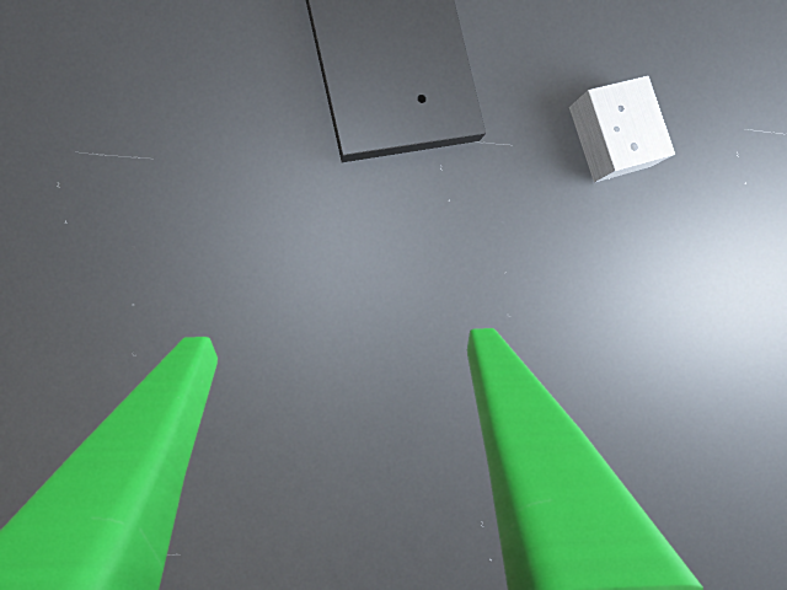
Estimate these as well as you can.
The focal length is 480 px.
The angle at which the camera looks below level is 79°.
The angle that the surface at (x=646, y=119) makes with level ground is 0°.
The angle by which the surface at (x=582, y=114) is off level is 90°.
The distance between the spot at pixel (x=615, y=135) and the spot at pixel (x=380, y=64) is 17.8 centimeters.
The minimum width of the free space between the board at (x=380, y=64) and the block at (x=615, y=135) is 8.0 centimeters.
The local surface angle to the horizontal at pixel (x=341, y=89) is 0°.
